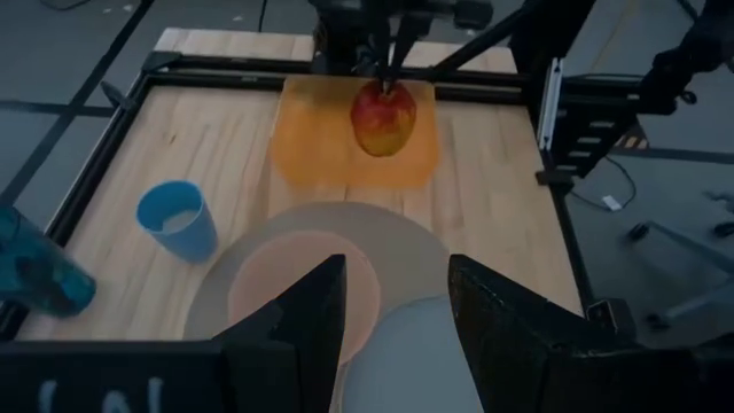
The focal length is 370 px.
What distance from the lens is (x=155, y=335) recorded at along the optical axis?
45.5 centimetres

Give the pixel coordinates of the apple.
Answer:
[384,119]

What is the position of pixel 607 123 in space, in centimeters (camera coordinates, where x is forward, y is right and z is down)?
(73.0, 47.1, -17.2)

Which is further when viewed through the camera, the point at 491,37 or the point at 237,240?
the point at 491,37

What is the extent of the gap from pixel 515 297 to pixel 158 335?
1.628 feet

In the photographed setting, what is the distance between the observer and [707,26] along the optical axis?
23.74 inches

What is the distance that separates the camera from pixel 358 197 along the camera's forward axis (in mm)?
583

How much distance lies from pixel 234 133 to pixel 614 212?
161.4cm

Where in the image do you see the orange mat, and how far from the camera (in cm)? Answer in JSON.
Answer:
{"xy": [310, 150], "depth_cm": 62.7}

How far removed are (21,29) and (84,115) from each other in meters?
0.99

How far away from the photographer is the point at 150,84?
27.63 inches

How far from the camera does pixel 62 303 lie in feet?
1.44

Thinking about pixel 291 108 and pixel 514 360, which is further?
pixel 291 108

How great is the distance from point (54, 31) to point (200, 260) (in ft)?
8.90

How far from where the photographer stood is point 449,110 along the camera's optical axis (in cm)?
70.4

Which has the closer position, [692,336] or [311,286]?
[311,286]

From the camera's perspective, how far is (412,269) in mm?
515

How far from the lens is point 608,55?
2267 mm

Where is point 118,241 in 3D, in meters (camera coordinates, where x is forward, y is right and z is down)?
(0.524, -0.357, 0.045)
